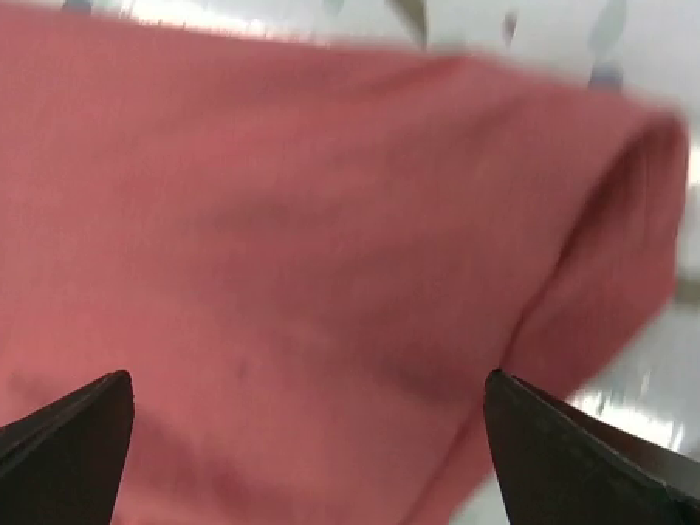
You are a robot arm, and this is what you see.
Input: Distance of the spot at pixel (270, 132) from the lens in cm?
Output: 18.9 centimetres
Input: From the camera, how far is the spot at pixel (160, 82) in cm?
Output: 19.4 centimetres
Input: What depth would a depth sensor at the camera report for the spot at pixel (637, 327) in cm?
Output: 17.2 centimetres
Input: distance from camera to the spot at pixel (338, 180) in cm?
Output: 18.6 centimetres
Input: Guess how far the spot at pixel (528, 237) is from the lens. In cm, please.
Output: 17.4 centimetres
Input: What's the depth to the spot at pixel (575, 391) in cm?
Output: 17.9 centimetres
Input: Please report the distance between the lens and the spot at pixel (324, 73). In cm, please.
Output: 18.1 centimetres
